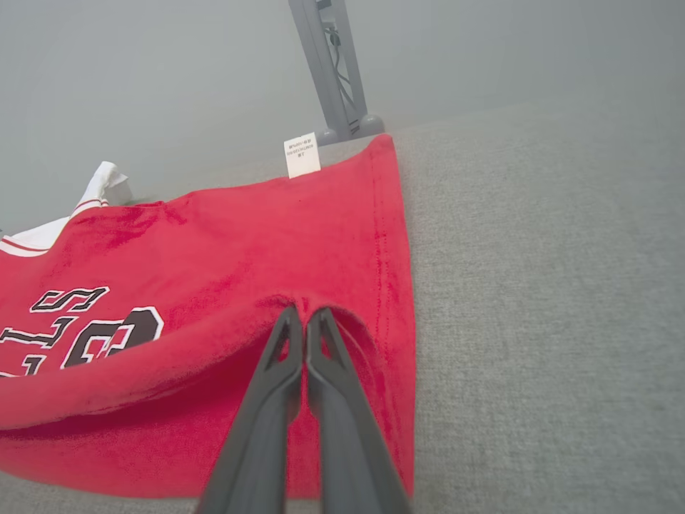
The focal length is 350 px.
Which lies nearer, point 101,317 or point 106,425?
point 106,425

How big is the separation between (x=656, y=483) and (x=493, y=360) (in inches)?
2.29

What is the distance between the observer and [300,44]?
21.20 inches

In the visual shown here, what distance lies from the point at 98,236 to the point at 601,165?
0.356m

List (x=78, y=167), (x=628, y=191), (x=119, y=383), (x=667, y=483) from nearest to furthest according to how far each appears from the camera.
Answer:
(x=667, y=483)
(x=119, y=383)
(x=628, y=191)
(x=78, y=167)

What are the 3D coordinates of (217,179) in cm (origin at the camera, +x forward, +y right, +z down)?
(32.4, -11.8, -7.3)

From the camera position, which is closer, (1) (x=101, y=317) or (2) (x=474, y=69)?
(1) (x=101, y=317)

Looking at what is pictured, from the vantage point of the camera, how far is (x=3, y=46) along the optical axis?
0.530 metres

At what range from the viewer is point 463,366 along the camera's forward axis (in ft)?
0.474

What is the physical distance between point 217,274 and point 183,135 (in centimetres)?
53.2

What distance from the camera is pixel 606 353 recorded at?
0.137 m

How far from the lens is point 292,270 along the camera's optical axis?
200 millimetres

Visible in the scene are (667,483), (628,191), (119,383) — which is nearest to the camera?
(667,483)

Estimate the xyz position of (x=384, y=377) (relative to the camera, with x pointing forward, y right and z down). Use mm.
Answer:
(139, 17, 48)

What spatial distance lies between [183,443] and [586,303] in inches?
7.16

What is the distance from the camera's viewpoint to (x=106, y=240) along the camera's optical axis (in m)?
0.273

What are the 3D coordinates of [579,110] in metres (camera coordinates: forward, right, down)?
(0.261, 0.160, -0.099)

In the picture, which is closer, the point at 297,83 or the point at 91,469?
the point at 91,469

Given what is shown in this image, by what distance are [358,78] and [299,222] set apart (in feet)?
1.417

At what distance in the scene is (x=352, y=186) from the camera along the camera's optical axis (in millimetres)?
241

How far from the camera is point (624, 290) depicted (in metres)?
0.154

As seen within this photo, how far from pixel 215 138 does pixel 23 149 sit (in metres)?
0.431

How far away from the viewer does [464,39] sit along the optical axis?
0.530m
